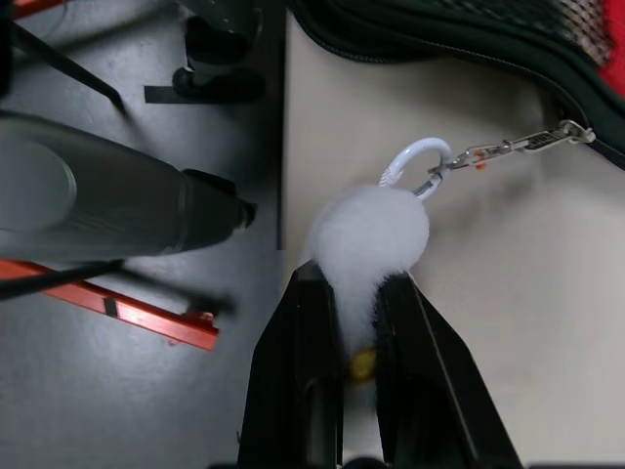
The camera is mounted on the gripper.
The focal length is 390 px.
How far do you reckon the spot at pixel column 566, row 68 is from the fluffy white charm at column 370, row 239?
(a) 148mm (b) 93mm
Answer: (b)
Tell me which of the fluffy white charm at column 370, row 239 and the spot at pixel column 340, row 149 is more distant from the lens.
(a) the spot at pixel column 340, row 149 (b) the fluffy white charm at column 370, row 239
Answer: (a)
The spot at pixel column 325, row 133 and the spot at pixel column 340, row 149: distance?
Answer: 8mm
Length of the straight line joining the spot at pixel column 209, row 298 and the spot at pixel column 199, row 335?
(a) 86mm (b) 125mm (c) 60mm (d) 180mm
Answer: (a)
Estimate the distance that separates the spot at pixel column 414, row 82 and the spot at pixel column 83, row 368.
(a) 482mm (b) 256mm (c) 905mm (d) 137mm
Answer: (c)
